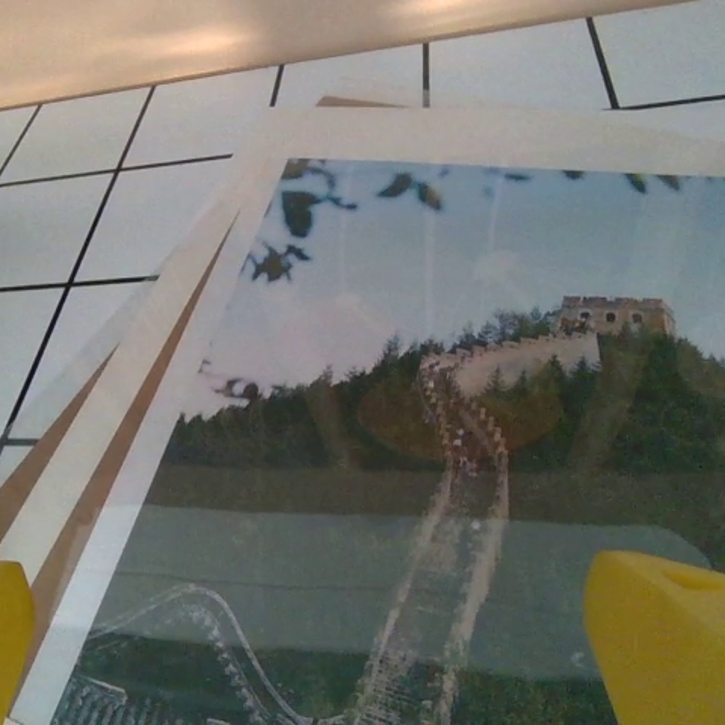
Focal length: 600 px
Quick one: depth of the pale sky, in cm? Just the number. 28.6
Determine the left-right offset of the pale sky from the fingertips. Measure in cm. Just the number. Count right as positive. +5.1
